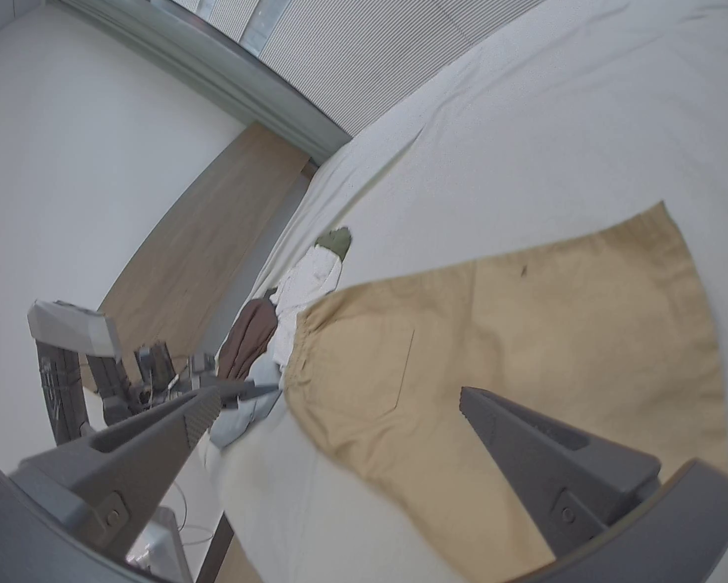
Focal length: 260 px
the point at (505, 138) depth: 334 mm
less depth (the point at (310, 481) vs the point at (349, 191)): the point at (310, 481)
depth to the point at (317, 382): 334 mm
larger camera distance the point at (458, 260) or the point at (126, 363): the point at (126, 363)
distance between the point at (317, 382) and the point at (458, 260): 237 mm
